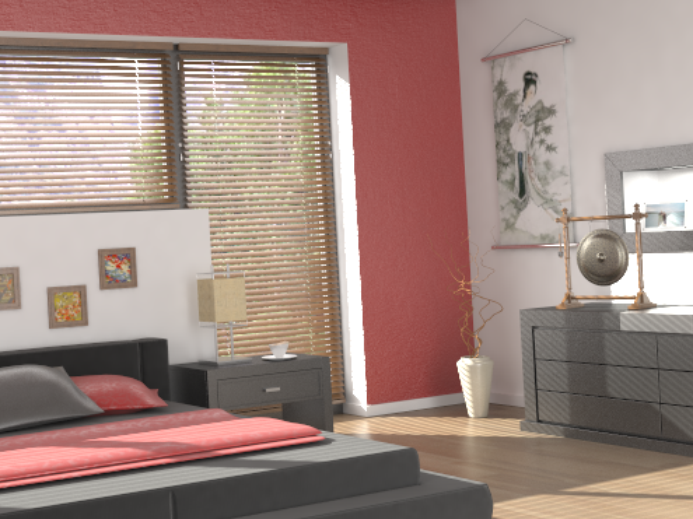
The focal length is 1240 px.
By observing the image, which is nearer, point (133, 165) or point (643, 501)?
point (643, 501)

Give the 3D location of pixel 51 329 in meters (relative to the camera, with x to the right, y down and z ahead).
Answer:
(-1.41, 0.34, 5.85)

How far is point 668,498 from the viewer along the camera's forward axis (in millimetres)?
4718

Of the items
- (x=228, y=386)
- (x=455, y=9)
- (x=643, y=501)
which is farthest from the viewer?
(x=455, y=9)

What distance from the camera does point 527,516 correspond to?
4.49m

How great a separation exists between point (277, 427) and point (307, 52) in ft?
10.4

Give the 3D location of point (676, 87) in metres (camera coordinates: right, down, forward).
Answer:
(1.58, -0.83, 6.18)

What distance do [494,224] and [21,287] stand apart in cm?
284

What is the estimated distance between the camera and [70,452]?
4030 millimetres

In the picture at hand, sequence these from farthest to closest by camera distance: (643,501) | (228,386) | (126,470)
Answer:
(228,386)
(643,501)
(126,470)

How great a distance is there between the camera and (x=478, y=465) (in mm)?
5486

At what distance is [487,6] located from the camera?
7.22 meters

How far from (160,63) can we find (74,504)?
137 inches

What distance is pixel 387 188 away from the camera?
7.14 m

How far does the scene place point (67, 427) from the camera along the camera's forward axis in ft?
16.2

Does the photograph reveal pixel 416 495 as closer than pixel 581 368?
Yes

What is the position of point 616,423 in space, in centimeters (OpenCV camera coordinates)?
(122, 75, 586)

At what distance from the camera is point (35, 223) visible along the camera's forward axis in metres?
5.81

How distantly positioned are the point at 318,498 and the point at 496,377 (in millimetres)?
3522

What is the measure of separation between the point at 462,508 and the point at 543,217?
3106 mm

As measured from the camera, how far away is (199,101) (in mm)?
6653

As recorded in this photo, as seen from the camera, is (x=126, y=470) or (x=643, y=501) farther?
(x=643, y=501)

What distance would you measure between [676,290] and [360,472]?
275 cm
